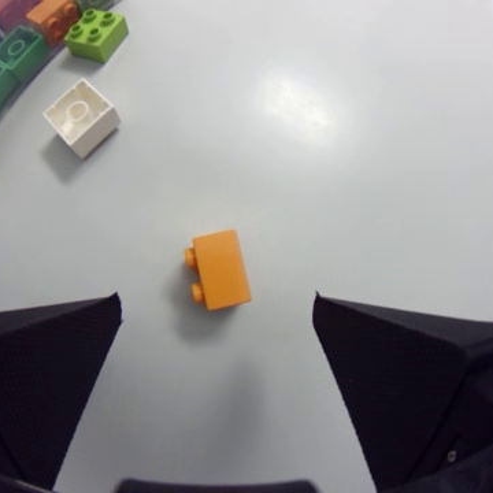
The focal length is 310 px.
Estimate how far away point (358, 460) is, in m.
0.138
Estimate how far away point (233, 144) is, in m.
0.171
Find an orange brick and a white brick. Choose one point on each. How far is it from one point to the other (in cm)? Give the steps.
Orange brick: pixel (218, 269), depth: about 12.9 cm
White brick: pixel (82, 112), depth: about 15.2 cm
Gap in the image plane: about 10.9 cm
Depth gap = 15.2 - 12.9 = 2.3 cm
Straight-line distance = sqrt(gap in the image plane^2 + depth gap^2) = sqrt(10.9^2 + 2.3^2) = 11.1 cm
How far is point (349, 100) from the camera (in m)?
0.178
